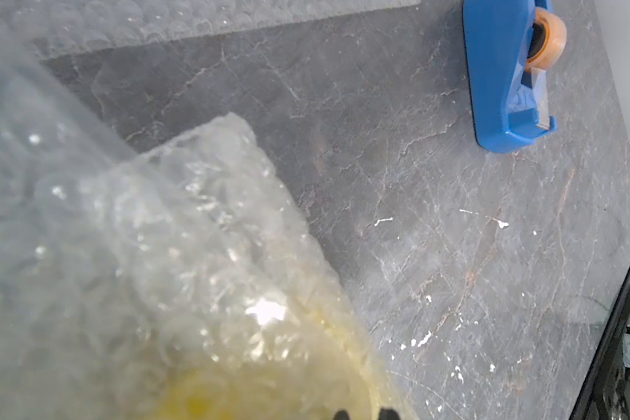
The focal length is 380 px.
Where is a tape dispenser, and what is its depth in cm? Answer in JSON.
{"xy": [503, 59], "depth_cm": 28.5}
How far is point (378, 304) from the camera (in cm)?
21.4
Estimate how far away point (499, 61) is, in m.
0.287
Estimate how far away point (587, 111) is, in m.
0.476
